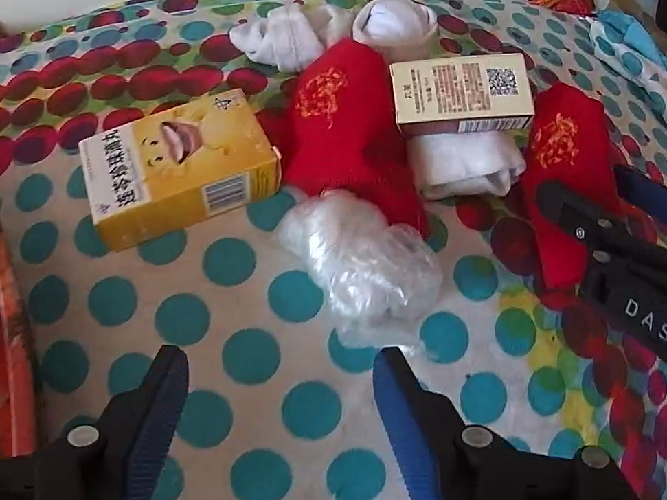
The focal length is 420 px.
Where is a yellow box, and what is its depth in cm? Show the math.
Pixel: (176, 172)
Opposite edges: (88, 201), (265, 134)
Size in pixels = √((265 − 88)² + (201 − 134)²) = 189 px
Real size ≈ 8.5 cm
Distance from the camera = focal length × real size ÷ size in pixels = 420 × 8.5 ÷ 189 = 18.9 cm
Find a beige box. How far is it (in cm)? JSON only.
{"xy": [460, 93], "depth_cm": 15.8}
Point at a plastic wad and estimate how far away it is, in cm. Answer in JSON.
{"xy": [361, 262], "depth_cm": 15.6}
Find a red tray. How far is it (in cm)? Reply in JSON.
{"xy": [10, 288], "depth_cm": 14.1}
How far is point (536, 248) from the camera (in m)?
0.20
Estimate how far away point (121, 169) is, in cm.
17.8
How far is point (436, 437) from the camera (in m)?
0.07
